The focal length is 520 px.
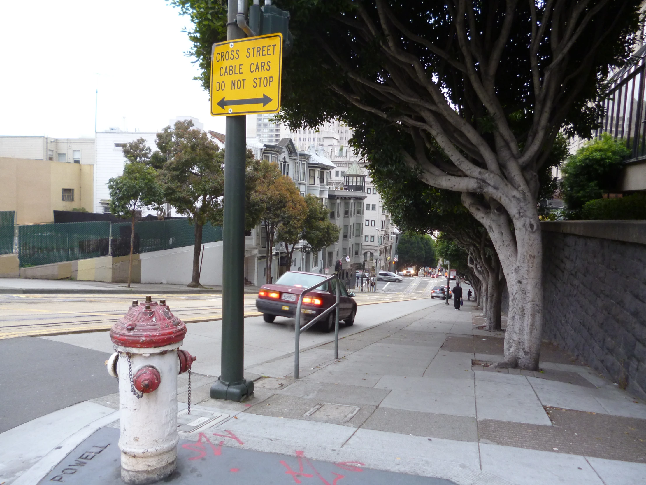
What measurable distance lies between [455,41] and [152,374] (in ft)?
31.1

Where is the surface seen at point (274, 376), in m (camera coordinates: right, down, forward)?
(-0.67, 1.85, 7.14)

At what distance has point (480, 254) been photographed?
66.5 feet

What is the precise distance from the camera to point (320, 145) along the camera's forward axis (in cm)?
7225

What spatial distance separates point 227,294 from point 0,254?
19977mm

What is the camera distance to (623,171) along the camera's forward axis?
1639 cm

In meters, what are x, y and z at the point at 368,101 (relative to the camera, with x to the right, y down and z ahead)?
(0.89, -2.77, 10.17)

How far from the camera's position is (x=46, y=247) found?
2325cm

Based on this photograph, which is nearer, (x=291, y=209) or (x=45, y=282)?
(x=45, y=282)

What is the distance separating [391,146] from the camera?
9984 mm

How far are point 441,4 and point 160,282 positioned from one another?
25.5 meters

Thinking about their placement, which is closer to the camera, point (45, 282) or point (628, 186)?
point (628, 186)

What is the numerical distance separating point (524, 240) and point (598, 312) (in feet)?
6.43

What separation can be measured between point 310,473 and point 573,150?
25334 mm

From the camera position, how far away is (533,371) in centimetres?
784

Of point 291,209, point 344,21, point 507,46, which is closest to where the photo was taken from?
point 344,21

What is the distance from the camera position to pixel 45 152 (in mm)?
48250

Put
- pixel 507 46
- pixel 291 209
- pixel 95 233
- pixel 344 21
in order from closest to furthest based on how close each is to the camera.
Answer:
pixel 344 21
pixel 507 46
pixel 95 233
pixel 291 209

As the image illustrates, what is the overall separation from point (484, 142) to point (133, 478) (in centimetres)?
715

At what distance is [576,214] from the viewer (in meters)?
16.3

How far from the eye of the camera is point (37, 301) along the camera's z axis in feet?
44.3

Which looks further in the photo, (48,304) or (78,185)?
(78,185)

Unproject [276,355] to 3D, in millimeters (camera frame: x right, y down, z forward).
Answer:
(-807, 1967, 9008)
